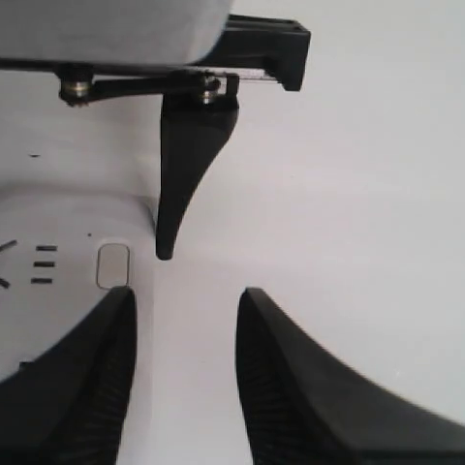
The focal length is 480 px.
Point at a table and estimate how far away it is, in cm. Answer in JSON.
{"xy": [376, 194], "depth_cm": 24.0}
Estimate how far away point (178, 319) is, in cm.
20.1
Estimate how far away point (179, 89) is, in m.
0.148
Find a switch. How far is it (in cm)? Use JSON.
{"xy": [112, 266], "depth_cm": 18.1}
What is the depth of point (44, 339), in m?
0.167
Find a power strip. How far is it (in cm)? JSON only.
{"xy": [37, 310], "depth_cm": 17.1}
